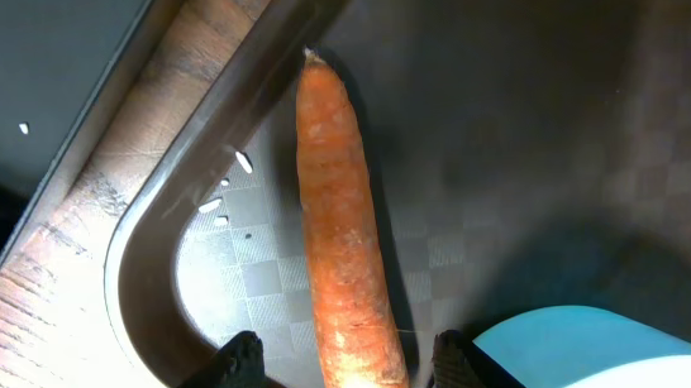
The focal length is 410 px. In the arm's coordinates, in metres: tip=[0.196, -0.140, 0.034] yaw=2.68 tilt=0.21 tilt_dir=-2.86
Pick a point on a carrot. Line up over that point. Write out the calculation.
Carrot: at (365, 375)
Where the gripper would land: (329, 303)
Error right in the picture ≈ 0.010 m
Error up in the picture ≈ -0.022 m
Picture right, in the arm's axes = (cos(yaw), sin(yaw)) = (cos(2.68), sin(2.68)) = (-0.895, 0.445)
Picture up, in the arm's axes = (-sin(yaw), cos(yaw)) = (-0.445, -0.895)
Move = error right × picture right + error up × picture up = 0.010 × (-0.895, 0.445) + (-0.022) × (-0.445, -0.895) = (0.001, 0.024) m
Target = tip + move = (0.196, -0.140) + (0.001, 0.024) = (0.197, -0.116) m
Length of the move = √(0.001² + 0.024²) = 0.024 m
Lined up before moving (within 0.02 m)? 0.024 ≥ 0.02, so no
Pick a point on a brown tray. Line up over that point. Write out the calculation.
Brown tray: at (551, 139)
Where the gripper would land: (329, 303)
Error right in the picture ≈ 0.075 m
Error up in the picture ≈ 0.043 m
Picture right, in the arm's axes = (cos(yaw), sin(yaw)) = (cos(2.68), sin(2.68)) = (-0.895, 0.445)
Picture up, in the arm's axes = (-sin(yaw), cos(yaw)) = (-0.445, -0.895)
Move = error right × picture right + error up × picture up = 0.075 × (-0.895, 0.445) + 0.043 × (-0.445, -0.895) = (-0.086, -0.005) m
Target = tip + move = (0.196, -0.140) + (-0.086, -0.005) = (0.110, -0.145) m
Length of the move = √((-0.086)² + (-0.005)²) = 0.086 m
Lined up before moving (within 0.02 m)? 0.086 ≥ 0.02, so no
